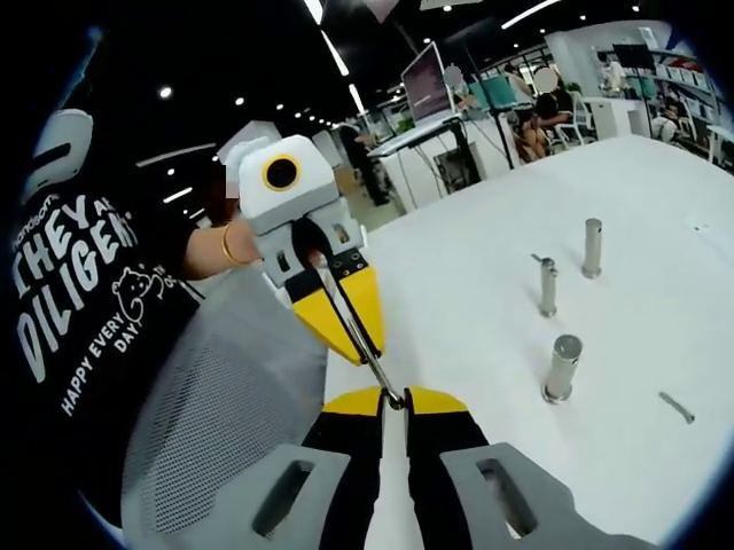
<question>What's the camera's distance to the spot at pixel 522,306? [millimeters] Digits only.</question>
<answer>222</answer>
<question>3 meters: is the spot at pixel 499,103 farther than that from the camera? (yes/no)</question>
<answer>no</answer>
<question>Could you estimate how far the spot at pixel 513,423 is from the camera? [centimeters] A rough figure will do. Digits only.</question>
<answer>14</answer>
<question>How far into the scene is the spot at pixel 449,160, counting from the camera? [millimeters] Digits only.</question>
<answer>2023</answer>
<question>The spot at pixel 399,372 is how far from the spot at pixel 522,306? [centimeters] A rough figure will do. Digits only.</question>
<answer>14</answer>
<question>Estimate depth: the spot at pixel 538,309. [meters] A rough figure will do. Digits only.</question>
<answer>0.21</answer>
